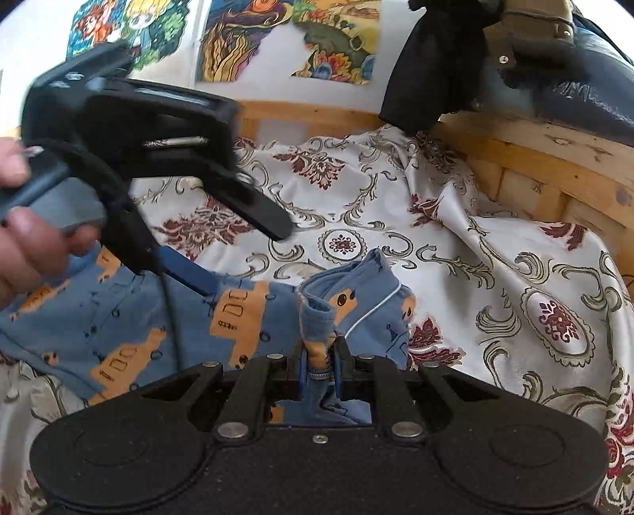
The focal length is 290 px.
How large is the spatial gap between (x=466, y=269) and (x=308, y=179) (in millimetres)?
339

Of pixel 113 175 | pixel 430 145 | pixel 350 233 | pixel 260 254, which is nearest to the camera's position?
pixel 113 175

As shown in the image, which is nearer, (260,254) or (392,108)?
(260,254)

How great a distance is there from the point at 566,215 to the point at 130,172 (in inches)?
22.75

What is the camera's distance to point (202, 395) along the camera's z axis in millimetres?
68

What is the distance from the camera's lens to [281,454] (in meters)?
0.049

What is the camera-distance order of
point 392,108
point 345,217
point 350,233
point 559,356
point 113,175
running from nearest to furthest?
1. point 113,175
2. point 559,356
3. point 350,233
4. point 345,217
5. point 392,108

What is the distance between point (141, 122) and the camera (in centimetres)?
10.4

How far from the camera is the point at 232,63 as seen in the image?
0.693 meters

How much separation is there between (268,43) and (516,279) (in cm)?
88.5

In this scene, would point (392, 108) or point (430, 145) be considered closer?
point (392, 108)

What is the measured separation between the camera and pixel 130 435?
47mm

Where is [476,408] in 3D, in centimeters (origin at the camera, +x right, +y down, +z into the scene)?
(3.8, 3.3, 6.0)

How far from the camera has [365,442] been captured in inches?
2.10

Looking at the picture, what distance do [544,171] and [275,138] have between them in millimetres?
682

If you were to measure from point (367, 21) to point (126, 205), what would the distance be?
93.4cm

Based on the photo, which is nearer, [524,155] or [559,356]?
[559,356]

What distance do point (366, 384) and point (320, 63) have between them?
0.918 metres

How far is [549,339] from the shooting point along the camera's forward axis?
0.609 feet

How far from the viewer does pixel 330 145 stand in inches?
26.86

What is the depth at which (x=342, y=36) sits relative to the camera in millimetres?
682

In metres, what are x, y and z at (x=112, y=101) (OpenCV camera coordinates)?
(-0.094, -0.078, 0.092)

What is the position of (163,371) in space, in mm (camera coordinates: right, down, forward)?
(-113, 70, 184)
